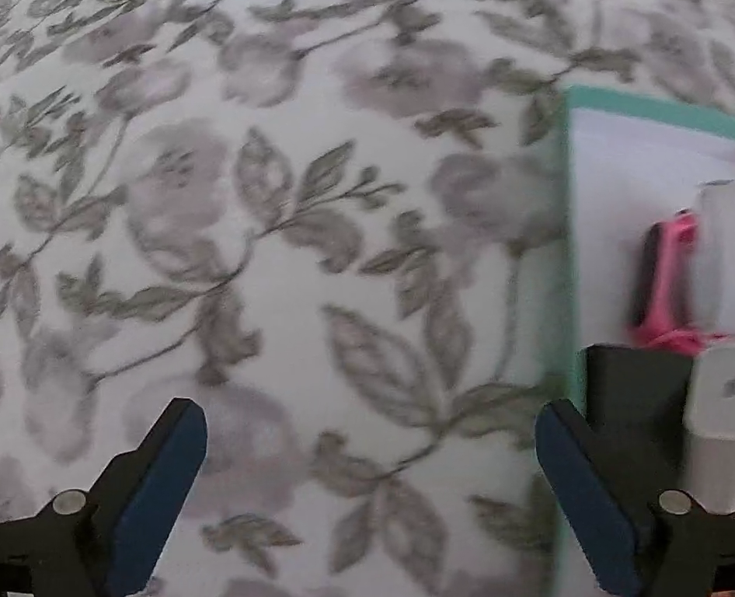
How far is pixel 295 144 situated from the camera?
216 mm

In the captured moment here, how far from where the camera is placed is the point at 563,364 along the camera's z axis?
17.2 cm

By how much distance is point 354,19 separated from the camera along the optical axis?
24.1cm

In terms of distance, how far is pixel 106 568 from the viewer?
0.197 ft

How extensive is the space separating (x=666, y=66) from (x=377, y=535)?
28.5cm

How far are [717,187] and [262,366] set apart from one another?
7.28 inches

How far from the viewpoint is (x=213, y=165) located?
216mm

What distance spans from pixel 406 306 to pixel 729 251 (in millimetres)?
121

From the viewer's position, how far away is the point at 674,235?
0.16 m

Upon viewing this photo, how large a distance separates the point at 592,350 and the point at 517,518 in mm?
67

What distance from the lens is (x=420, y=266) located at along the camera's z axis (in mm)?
191

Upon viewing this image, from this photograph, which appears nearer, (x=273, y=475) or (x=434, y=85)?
(x=273, y=475)

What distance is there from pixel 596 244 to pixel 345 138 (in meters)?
0.12

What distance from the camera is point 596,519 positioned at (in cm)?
7.8

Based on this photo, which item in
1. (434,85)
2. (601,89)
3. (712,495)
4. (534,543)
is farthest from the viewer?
(434,85)

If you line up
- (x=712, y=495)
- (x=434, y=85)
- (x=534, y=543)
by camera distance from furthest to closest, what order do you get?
1. (x=434, y=85)
2. (x=534, y=543)
3. (x=712, y=495)

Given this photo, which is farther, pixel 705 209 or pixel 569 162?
pixel 569 162

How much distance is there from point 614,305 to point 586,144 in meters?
0.08

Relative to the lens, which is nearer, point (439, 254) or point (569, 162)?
point (569, 162)

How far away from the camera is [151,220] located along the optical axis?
0.21 meters

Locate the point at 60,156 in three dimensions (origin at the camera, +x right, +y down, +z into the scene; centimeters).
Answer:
(-18.3, -8.2, 23.2)

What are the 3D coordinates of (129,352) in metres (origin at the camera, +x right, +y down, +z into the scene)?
(-0.103, 0.024, 0.189)

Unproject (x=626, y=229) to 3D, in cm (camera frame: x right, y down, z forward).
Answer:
(11.2, -2.9, 18.4)
